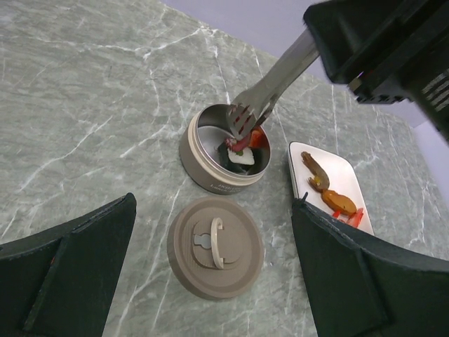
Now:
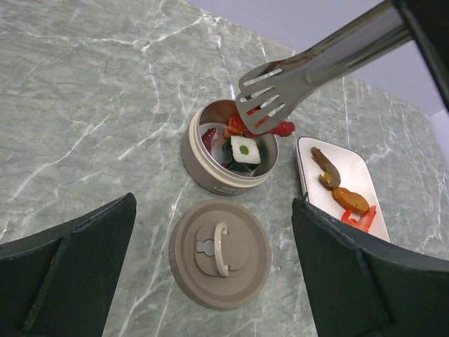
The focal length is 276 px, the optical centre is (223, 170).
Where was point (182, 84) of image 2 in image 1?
[180, 90]
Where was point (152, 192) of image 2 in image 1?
[152, 188]
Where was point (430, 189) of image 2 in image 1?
[414, 196]
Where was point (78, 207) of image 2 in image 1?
[82, 200]
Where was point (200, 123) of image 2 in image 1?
[199, 126]
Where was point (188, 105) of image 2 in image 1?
[186, 109]
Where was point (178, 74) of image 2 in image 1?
[177, 80]
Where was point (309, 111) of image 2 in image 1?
[300, 118]
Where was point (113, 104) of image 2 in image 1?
[116, 106]
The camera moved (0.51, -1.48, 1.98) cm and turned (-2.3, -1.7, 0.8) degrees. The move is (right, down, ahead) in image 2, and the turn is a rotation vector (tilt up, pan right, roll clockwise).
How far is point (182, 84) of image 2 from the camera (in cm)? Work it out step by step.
Same point in image 1: (180, 90)
Lens distortion: small
With the camera's turn undone = (180, 90) rotated by (2.3, 1.7, -0.8) degrees = (187, 79)
Disparity in x = 187 - 182 = 5 px, too small to triangulate
Depth: about 39.5 cm
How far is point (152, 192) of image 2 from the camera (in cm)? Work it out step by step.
Same point in image 1: (152, 188)
Lens distortion: small
With the camera's turn undone = (152, 188) rotated by (2.3, 1.7, -0.8) degrees = (161, 178)
Disparity in y = 178 - 192 = -14 px
Pixels from centre = 178 - 170 = 8 px
Depth = (focal length * move down - pixels from centre * move ahead) / disparity = (276 * (-1.48) - 8 * 1.98) / (-14) = (-408.48 - 15.84) / (-14) = -424.32 / (-14) = 30.3 cm
